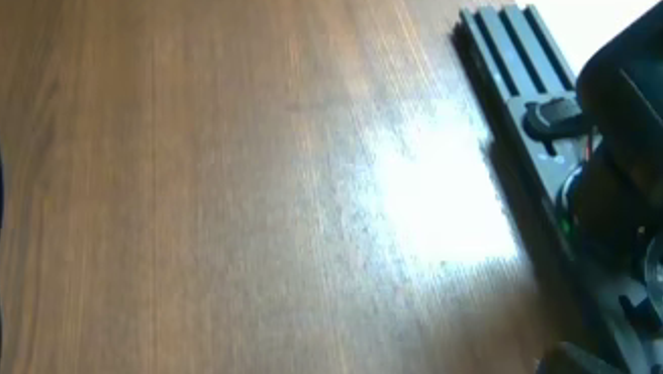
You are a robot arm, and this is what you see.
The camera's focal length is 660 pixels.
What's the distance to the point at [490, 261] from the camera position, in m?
That's 0.433 m.

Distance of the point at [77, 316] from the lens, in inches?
Its depth is about 15.1 in.

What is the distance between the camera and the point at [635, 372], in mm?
It's 375 mm away.

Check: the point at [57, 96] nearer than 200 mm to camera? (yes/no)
no

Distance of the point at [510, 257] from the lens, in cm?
It's roughly 43.7 cm from the lens.

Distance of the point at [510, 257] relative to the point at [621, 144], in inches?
5.0 in or so.

